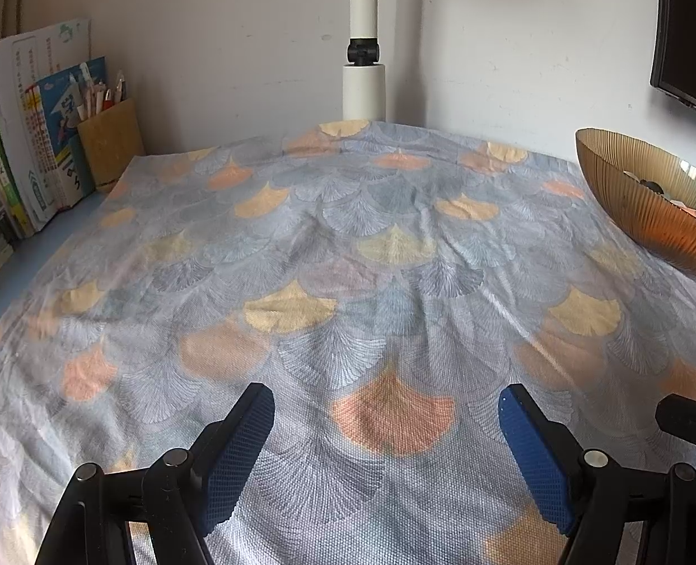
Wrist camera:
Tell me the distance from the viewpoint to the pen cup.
Depth: 375 mm.
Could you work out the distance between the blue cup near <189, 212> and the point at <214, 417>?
I don't see the blue cup anywhere in the frame.
